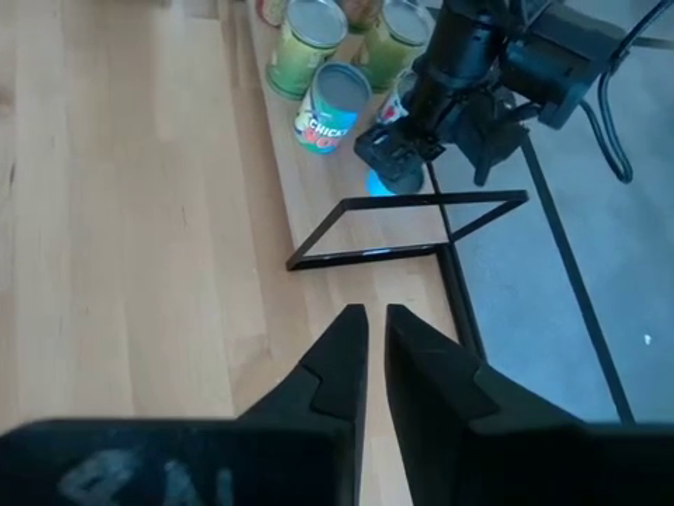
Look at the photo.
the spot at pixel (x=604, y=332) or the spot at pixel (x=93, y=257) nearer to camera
The spot at pixel (x=93, y=257).
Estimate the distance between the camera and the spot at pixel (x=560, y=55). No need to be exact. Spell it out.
Three hundred thirty-five millimetres.
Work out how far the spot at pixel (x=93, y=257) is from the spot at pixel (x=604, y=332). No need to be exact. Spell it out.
One thousand nine hundred two millimetres.
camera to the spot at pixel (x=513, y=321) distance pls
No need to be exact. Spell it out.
One thousand six hundred sixty-one millimetres.
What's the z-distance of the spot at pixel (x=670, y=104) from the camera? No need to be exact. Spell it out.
Two thousand five hundred seventy-nine millimetres.
